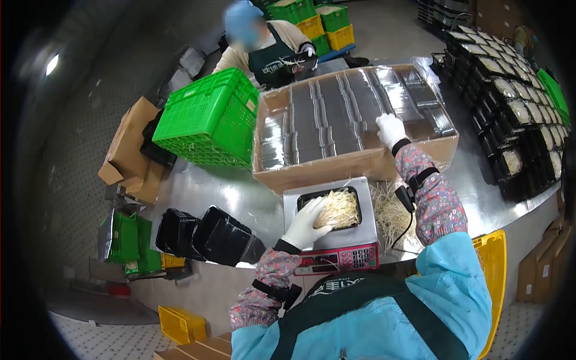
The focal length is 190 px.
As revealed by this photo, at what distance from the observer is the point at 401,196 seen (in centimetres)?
38.1

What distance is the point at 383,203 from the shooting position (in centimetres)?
61.8

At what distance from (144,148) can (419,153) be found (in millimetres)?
1536

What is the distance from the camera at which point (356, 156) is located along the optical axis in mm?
531

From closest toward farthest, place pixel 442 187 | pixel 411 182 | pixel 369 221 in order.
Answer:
pixel 442 187
pixel 411 182
pixel 369 221

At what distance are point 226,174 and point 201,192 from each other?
0.19 m

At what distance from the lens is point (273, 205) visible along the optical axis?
0.78m

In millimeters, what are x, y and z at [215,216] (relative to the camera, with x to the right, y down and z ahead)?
(-273, 130, 583)

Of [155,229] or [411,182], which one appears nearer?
[411,182]

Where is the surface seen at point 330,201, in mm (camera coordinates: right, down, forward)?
(97, 64, 507)

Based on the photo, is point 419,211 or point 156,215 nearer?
point 419,211

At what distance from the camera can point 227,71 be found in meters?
0.64

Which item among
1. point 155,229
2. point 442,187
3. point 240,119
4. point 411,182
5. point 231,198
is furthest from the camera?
point 155,229

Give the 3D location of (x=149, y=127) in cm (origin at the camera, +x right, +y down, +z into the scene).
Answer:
(-107.4, -37.6, 101.1)

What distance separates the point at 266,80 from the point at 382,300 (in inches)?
48.45

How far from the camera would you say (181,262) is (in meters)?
1.52

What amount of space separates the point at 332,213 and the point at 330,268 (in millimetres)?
218

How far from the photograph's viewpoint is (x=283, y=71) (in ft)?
3.14

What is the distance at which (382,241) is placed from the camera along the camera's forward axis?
22.74 inches

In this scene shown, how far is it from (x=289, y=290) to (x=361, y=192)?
0.37 metres

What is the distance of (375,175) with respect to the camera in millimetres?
612

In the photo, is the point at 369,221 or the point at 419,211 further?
the point at 369,221

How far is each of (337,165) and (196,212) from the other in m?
0.77
